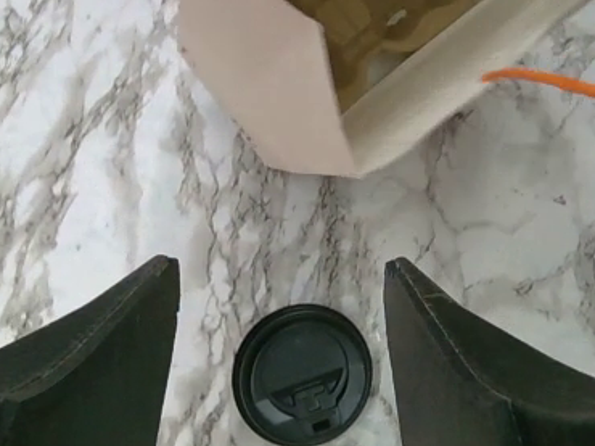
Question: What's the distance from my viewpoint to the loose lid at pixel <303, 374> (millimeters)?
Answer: I'd estimate 422 millimeters.

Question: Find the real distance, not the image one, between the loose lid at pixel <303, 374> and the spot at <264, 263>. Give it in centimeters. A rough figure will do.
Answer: Roughly 9 centimeters.

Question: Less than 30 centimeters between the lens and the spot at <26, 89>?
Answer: no

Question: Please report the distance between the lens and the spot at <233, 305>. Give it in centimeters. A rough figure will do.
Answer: The camera is 46 centimeters from the spot at <233, 305>.

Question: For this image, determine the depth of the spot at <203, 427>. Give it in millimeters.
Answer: That's 430 millimeters.

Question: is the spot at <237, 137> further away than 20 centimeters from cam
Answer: yes

